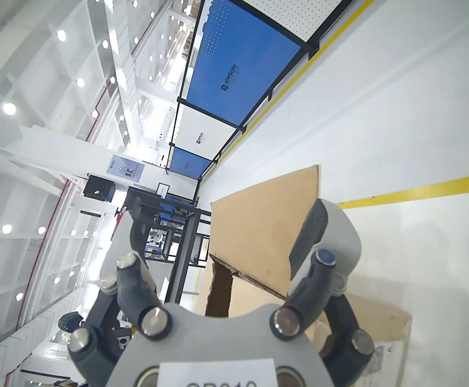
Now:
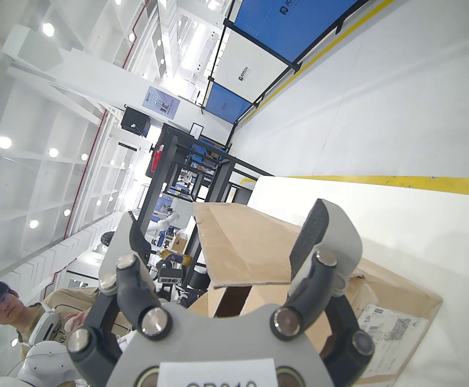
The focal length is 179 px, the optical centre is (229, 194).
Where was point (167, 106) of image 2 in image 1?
[132, 170]
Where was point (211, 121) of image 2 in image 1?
[177, 180]
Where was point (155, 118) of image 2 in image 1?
[120, 182]
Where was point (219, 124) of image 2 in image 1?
[184, 181]
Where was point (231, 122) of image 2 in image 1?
[195, 179]
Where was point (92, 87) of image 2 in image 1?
[50, 161]
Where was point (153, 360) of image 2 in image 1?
on the gripper
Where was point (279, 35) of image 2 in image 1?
[227, 103]
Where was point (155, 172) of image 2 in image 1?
hidden
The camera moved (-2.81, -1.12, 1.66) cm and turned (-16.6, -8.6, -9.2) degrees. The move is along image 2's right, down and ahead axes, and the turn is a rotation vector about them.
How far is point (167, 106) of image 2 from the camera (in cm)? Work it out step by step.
Same point in image 1: (132, 170)
Lens distortion: small
Corrected for the turn = (132, 170) rotated by (16.6, 8.6, 9.2) degrees = (166, 103)
Disparity in y = 103 - 106 = -3 px, too small to triangulate
Estimated depth ≈ 354.6 cm
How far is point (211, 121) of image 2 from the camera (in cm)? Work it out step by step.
Same point in image 1: (177, 180)
Lens distortion: small
Corrected for the turn = (177, 180) rotated by (16.6, 8.6, 9.2) degrees = (210, 120)
Disparity in x = 210 - 211 = -1 px, too small to triangulate
Estimated depth ≈ 376.5 cm
